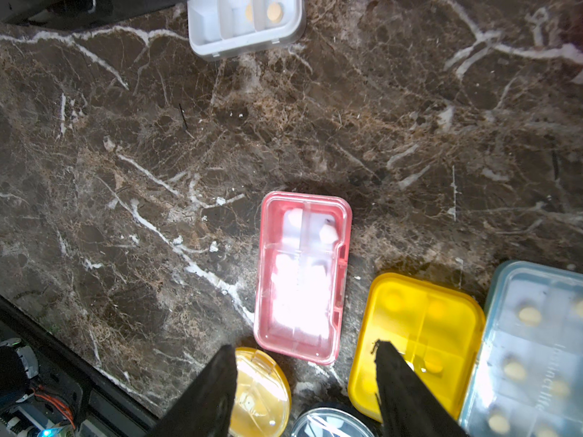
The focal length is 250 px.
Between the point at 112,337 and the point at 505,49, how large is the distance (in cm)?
41.7

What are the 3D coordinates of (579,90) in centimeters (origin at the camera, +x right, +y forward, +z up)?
(16.9, 13.2, 7.0)

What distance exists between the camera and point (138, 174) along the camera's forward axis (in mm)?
249

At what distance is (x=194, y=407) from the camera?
0.216ft

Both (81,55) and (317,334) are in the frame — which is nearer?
(317,334)

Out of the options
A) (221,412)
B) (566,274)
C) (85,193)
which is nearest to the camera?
(221,412)

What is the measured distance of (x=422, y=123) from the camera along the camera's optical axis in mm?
162

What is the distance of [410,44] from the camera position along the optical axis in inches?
6.31

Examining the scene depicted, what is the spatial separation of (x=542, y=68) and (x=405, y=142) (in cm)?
8.4

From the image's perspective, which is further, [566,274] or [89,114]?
[89,114]

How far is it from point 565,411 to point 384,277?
0.383 feet

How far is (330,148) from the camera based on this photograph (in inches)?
7.26

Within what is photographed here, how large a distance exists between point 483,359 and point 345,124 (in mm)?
168

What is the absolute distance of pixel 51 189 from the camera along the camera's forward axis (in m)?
0.293

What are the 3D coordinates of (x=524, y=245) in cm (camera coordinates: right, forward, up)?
(15.0, 14.7, -1.6)

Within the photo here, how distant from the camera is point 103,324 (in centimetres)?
28.4

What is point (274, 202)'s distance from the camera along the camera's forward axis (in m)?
0.185

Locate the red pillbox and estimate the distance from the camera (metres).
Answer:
(301, 276), 0.186 metres
